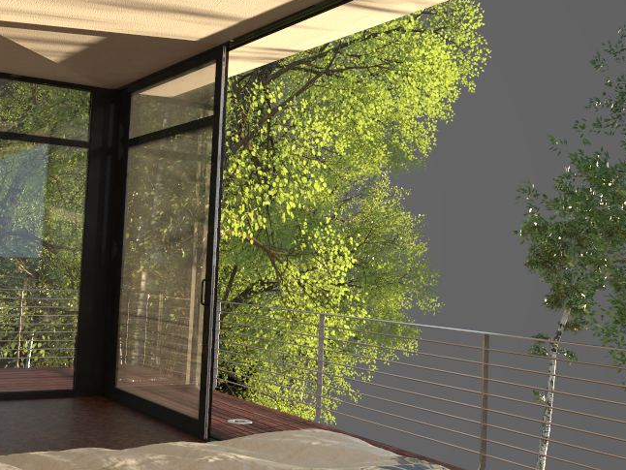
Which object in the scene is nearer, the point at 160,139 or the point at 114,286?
the point at 160,139

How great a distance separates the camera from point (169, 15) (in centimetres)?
446

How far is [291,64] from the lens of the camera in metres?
12.7

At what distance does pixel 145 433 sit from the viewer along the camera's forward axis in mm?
5468

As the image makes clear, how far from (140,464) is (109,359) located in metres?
5.01

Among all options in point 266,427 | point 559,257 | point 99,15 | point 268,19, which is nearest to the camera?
point 99,15

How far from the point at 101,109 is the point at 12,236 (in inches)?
49.0

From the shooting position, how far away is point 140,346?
6.28 meters

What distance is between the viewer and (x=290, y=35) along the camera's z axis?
5.38m

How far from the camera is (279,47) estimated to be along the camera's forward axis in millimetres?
5829

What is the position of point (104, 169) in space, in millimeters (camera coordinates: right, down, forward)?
(-1698, -537, 6931)

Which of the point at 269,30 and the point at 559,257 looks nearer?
the point at 269,30

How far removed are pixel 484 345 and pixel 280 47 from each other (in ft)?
7.99

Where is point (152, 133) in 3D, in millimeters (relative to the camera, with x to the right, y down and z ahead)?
(-1188, -754, 6310)

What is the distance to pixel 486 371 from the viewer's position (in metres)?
4.84

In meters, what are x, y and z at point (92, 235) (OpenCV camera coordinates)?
(-1.77, 0.01, 6.87)

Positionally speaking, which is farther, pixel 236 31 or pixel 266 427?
pixel 266 427

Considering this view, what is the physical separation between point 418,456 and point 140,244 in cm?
262

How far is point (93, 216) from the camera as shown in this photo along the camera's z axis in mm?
6879

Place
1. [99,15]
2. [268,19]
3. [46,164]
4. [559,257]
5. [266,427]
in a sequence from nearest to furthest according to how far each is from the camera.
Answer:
[99,15], [268,19], [266,427], [46,164], [559,257]

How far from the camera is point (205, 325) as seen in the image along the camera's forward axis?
539 cm

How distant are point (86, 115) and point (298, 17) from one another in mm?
2740

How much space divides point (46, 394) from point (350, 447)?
4.83 meters
